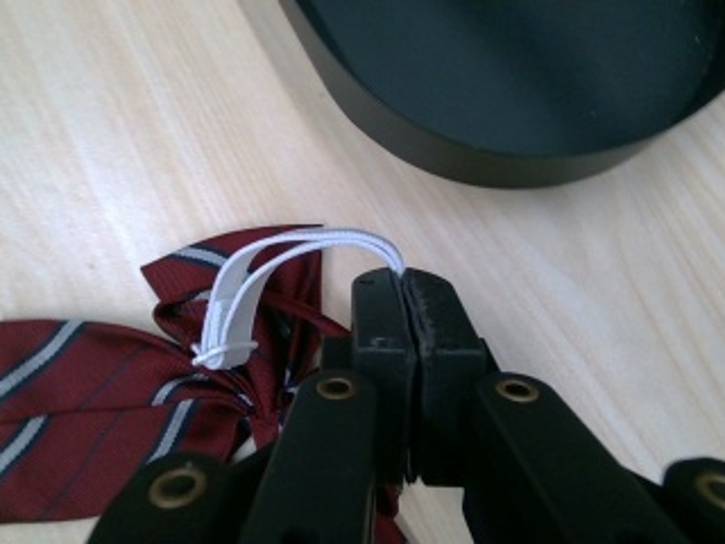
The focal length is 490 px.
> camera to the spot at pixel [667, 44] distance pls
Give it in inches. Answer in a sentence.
The camera sees the spot at pixel [667, 44] at a depth of 7 inches.
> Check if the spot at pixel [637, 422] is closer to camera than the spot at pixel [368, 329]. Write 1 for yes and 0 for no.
0
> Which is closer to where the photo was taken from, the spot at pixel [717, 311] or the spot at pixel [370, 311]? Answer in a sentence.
Of the spot at pixel [717, 311] and the spot at pixel [370, 311], the shallower in depth is the spot at pixel [370, 311].
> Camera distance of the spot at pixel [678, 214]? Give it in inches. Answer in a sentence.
Looking through the camera, the spot at pixel [678, 214] is about 7 inches away.
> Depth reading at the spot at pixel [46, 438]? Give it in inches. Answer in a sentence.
Seen from the camera, the spot at pixel [46, 438] lies at a depth of 6 inches.
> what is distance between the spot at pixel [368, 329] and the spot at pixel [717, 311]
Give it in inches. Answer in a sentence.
Measured point to point, the spot at pixel [368, 329] and the spot at pixel [717, 311] are 6 inches apart.
